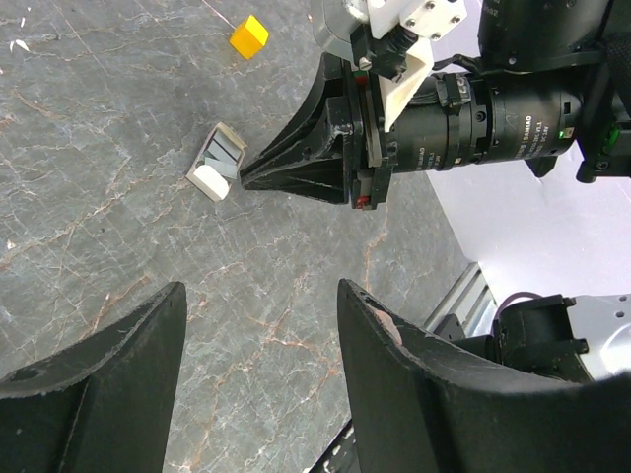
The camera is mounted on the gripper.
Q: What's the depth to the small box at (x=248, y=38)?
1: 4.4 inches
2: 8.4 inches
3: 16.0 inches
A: 3
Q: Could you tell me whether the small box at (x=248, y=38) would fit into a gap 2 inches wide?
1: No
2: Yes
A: 2
